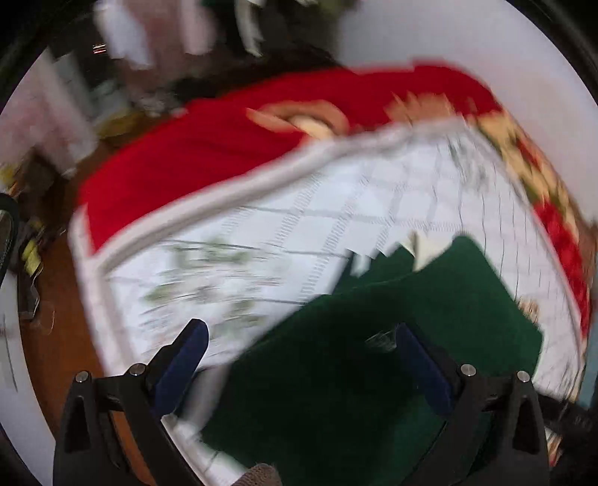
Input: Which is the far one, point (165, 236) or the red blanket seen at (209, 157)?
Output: The red blanket seen at (209, 157)
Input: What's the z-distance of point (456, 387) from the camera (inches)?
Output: 2.2 in
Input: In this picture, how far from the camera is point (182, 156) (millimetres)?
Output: 290 mm
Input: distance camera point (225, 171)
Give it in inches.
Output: 11.4 in
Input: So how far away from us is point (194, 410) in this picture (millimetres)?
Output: 180 mm
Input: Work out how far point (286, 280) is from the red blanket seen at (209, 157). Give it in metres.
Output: 0.212 m
